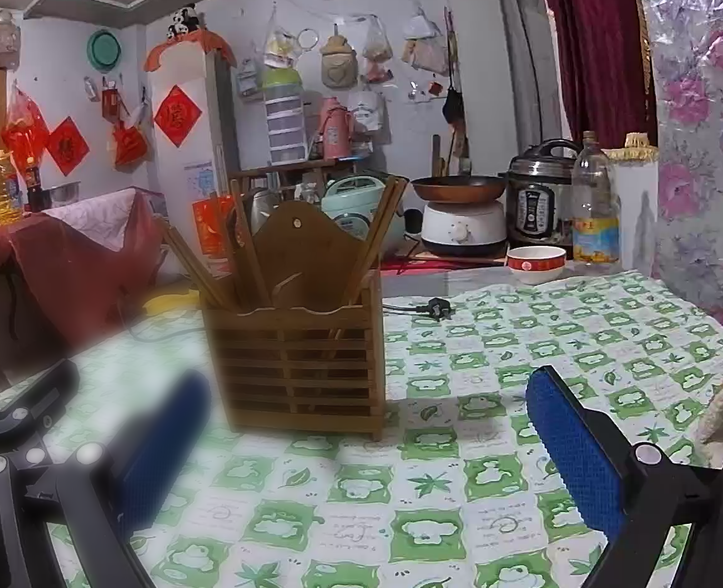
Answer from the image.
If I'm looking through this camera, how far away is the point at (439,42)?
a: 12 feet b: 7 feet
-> b
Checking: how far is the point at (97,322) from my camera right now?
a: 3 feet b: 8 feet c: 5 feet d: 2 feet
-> c
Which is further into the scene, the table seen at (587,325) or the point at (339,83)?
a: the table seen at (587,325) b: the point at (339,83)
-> b
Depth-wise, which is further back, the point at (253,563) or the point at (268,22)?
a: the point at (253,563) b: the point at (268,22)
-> b
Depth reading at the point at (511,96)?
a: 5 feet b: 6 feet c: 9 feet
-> b
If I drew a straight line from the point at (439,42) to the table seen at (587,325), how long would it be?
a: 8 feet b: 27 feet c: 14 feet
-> a
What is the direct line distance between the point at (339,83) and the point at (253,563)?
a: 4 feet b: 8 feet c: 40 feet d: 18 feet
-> b
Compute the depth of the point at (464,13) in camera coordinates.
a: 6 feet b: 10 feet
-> a
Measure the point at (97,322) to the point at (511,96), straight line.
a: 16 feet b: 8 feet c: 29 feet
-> b
